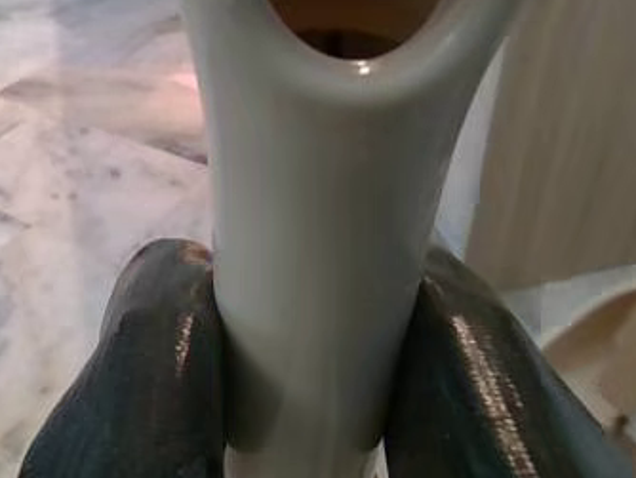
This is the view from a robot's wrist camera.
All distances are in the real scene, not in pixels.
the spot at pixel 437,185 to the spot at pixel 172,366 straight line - 1 inch
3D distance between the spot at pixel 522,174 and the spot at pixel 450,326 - 40 inches
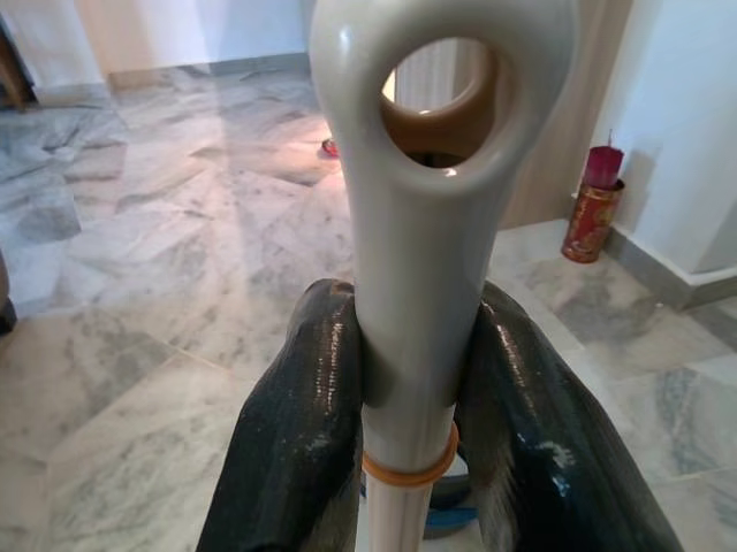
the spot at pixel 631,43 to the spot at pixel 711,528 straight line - 41 inches
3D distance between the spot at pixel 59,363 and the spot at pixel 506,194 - 49 inches
